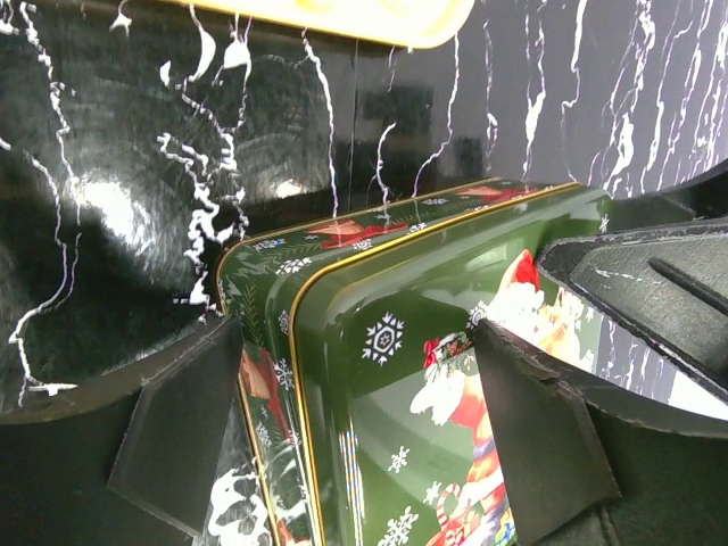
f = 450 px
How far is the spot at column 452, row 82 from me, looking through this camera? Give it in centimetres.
20.7
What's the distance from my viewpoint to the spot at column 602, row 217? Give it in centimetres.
19.8
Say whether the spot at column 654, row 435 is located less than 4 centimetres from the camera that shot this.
no
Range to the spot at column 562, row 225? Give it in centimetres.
17.3
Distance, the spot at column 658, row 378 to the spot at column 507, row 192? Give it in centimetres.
44.7
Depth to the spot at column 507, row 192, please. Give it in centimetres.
19.2
